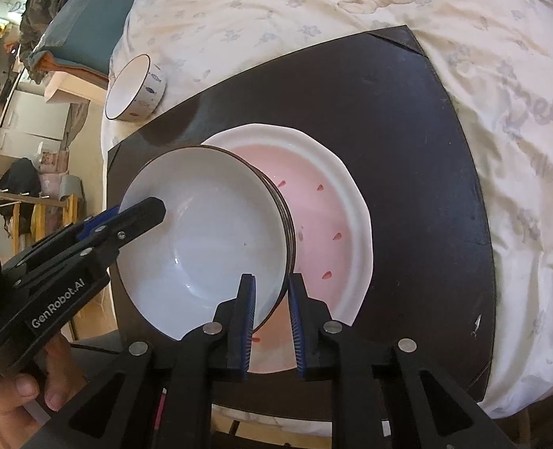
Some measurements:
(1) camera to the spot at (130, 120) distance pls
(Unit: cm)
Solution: 29.3
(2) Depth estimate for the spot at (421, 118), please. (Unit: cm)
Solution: 17.2
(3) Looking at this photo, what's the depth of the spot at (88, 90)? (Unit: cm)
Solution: 62.7
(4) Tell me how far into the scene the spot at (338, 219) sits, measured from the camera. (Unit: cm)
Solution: 16.6
